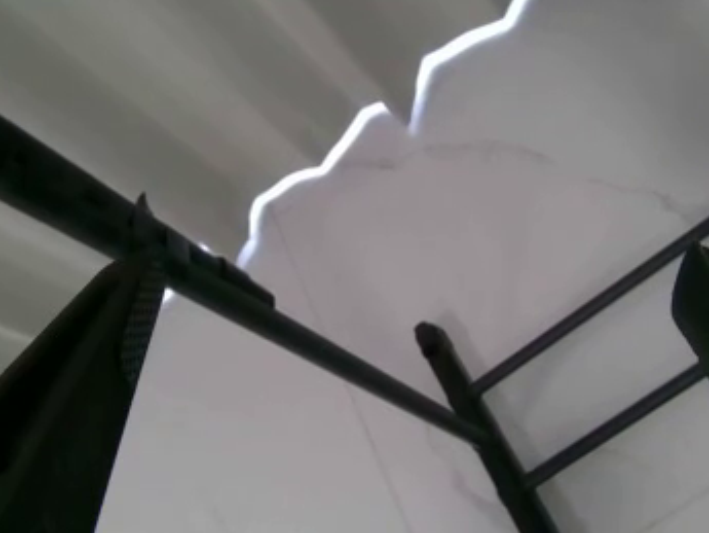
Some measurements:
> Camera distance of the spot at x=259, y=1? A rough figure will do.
Depth: 1010 mm.
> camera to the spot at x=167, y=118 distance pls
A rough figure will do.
Approximately 1096 mm.
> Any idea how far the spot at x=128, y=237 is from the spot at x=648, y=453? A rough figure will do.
About 621 mm apart.
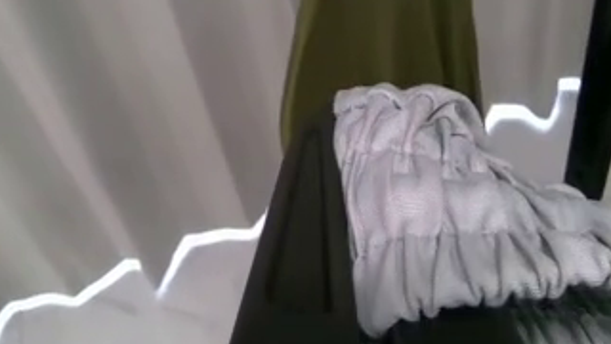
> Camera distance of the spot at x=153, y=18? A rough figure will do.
Depth: 1048 mm.
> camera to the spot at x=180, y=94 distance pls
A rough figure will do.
Approximately 1164 mm.
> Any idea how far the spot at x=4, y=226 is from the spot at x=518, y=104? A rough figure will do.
About 1194 mm apart.
